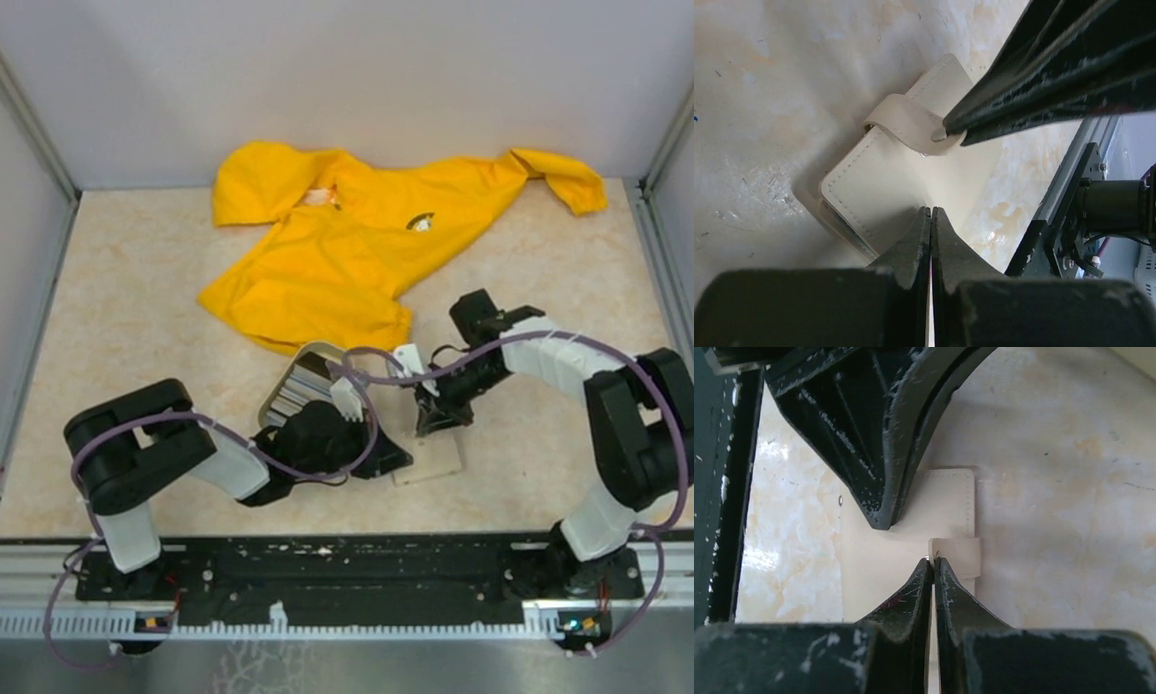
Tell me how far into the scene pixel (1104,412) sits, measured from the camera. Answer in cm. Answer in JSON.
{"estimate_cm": 16.4}
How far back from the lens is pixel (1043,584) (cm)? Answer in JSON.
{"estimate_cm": 17.3}
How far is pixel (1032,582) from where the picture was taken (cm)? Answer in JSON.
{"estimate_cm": 17.4}
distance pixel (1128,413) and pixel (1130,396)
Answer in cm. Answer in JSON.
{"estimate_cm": 0.9}
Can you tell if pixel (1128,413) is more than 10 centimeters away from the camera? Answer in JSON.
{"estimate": true}
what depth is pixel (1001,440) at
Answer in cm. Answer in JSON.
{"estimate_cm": 17.7}
